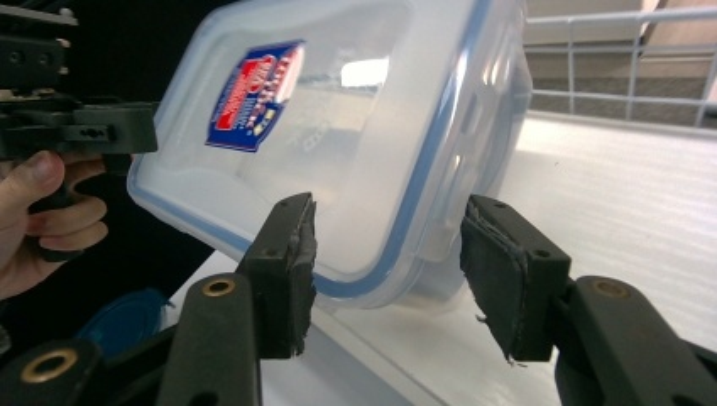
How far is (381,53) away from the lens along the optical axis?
0.589 feet

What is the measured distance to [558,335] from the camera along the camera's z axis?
0.069 meters

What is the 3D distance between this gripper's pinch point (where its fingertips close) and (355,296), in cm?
3.2

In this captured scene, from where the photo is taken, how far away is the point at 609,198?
1.237 ft

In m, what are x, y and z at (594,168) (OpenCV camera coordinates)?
(0.264, -0.038, 0.407)

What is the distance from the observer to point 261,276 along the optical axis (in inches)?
2.76

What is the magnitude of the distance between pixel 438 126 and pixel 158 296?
45.7 cm

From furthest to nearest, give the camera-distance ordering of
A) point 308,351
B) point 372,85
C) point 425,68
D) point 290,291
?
point 308,351
point 372,85
point 425,68
point 290,291

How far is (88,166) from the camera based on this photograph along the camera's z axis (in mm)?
244

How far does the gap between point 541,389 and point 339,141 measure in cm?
24.6

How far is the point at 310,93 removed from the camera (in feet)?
0.667

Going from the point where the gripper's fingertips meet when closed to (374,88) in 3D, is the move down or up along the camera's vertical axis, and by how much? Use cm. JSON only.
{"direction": "up", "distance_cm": 6.1}

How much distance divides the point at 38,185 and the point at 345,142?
19.0 cm

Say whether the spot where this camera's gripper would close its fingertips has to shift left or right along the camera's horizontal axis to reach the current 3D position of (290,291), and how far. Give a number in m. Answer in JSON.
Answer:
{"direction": "left", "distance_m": 0.022}

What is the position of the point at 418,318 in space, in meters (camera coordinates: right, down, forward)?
(0.058, 0.111, 0.352)

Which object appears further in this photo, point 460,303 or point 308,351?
point 308,351

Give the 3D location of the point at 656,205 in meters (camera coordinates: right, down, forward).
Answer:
(0.290, 0.003, 0.354)

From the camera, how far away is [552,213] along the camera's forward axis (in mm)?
391

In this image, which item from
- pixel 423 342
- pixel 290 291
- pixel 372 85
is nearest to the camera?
pixel 290 291

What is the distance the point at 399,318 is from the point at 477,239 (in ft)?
0.949

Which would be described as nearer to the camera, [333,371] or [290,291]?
[290,291]

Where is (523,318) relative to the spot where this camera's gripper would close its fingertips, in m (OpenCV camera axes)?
(0.024, 0.016, -0.040)

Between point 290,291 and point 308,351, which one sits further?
point 308,351

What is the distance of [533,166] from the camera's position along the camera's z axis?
1.454 ft

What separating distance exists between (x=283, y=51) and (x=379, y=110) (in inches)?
4.12

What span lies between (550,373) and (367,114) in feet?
0.816

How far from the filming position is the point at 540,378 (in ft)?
0.920
